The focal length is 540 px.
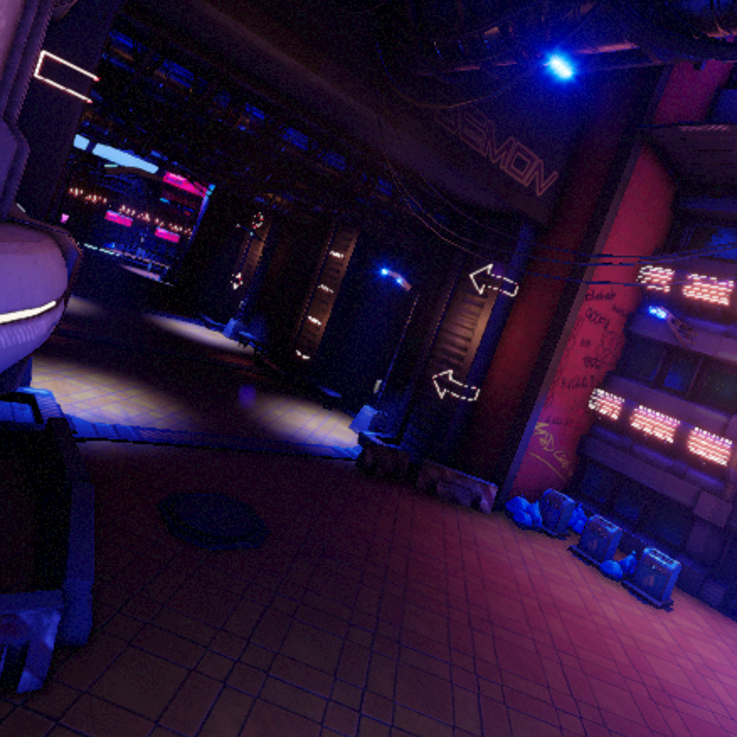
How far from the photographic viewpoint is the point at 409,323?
21.7 meters

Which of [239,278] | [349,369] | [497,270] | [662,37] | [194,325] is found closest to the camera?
[662,37]

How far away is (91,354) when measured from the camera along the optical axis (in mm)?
18597

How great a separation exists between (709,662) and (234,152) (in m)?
17.7

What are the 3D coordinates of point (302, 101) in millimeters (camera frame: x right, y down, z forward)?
(-1744, -7087, 13748)

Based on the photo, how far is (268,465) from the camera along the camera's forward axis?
1461 cm

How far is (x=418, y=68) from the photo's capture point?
1203 centimetres

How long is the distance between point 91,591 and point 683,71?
20.5m

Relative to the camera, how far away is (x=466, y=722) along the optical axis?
804 cm

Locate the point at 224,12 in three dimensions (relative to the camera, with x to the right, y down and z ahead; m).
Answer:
(-2.74, -6.81, 9.84)

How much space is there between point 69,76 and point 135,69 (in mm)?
4175

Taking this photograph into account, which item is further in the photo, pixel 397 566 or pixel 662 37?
pixel 397 566

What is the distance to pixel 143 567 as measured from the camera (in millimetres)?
8854

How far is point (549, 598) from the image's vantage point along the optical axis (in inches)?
504

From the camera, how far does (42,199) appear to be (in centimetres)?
963

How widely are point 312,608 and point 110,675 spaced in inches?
131

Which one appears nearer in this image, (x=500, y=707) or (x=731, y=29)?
(x=731, y=29)

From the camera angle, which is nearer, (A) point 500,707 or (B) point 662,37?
(B) point 662,37

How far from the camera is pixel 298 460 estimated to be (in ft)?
51.7

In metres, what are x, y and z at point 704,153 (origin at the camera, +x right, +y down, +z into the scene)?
(10.26, -6.59, 15.53)

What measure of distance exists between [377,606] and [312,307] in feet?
59.0

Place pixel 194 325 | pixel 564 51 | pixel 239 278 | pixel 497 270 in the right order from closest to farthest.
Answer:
pixel 564 51, pixel 497 270, pixel 194 325, pixel 239 278

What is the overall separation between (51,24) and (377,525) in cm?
1194
